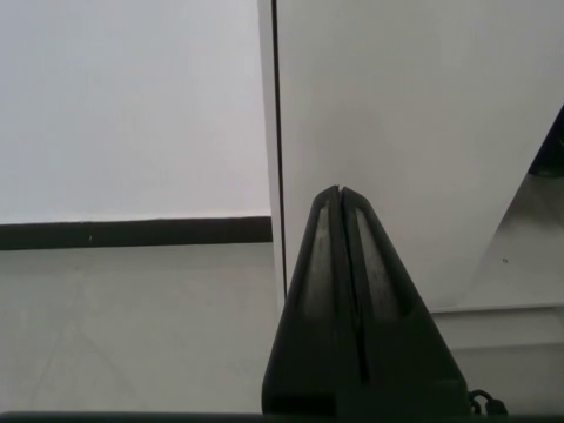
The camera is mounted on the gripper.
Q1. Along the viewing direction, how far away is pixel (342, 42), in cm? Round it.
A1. About 30 centimetres.

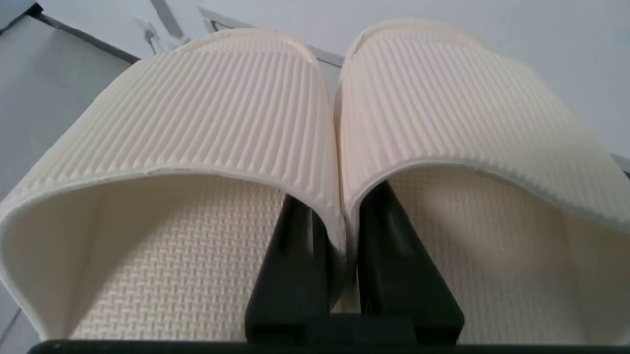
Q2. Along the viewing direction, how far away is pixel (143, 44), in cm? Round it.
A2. About 125 centimetres.

